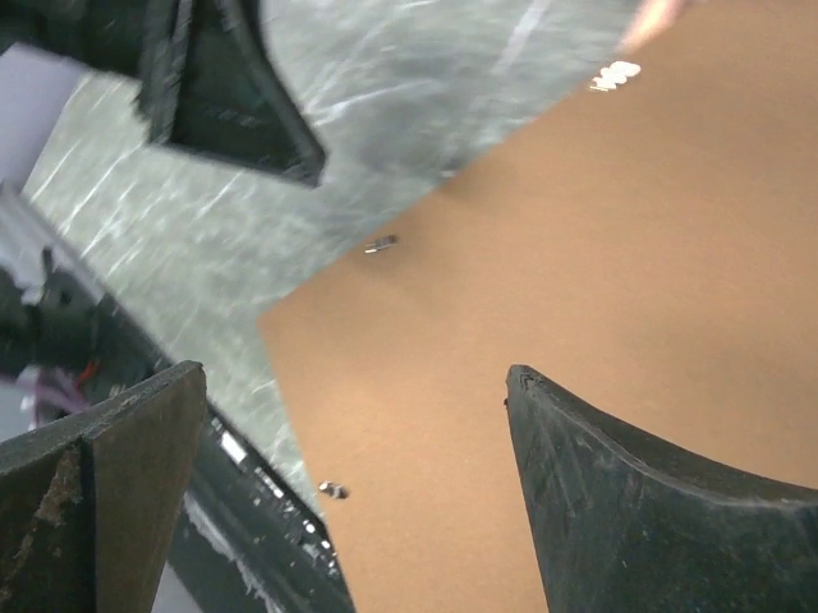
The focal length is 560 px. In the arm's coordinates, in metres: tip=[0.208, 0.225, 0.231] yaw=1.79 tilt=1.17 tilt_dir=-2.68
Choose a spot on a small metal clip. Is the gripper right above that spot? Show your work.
Small metal clip: pixel (386, 242)
Spot straight below the gripper: (541, 407)
Offset right in the image ≈ -0.100 m
Offset up in the image ≈ 0.118 m
Image right, in the arm's axes = (cos(yaw), sin(yaw)) = (cos(1.79), sin(1.79)) = (-0.217, 0.976)
Image up, in the arm's axes = (-sin(yaw), cos(yaw)) = (-0.976, -0.217)
Move = offset right × image right + offset up × image up = -0.100 × (-0.217, 0.976) + 0.118 × (-0.976, -0.217) = (-0.093, -0.123) m
Goal = tip + move = (0.208, 0.225) + (-0.093, -0.123) = (0.115, 0.102) m
Length of the move = √((-0.093)² + (-0.123)²) = 0.154 m
Lined up (within 0.02 m)? 0.154 ≥ 0.02, so no
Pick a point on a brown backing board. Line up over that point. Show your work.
Brown backing board: pixel (661, 252)
Spot straight below the gripper: (541, 407)
Offset right in the image ≈ 0.072 m
Offset up in the image ≈ 0.083 m
Image right, in the arm's axes = (cos(yaw), sin(yaw)) = (cos(1.79), sin(1.79)) = (-0.217, 0.976)
Image up, in the arm's axes = (-sin(yaw), cos(yaw)) = (-0.976, -0.217)
Move = offset right × image right + offset up × image up = 0.072 × (-0.217, 0.976) + 0.083 × (-0.976, -0.217) = (-0.097, 0.052) m
Goal = tip + move = (0.208, 0.225) + (-0.097, 0.052) = (0.111, 0.277) m
Length of the move = √((-0.097)² + 0.052²) = 0.110 m
Lined up to begin with (within 0.02 m)? 0.110 ≥ 0.02, so no
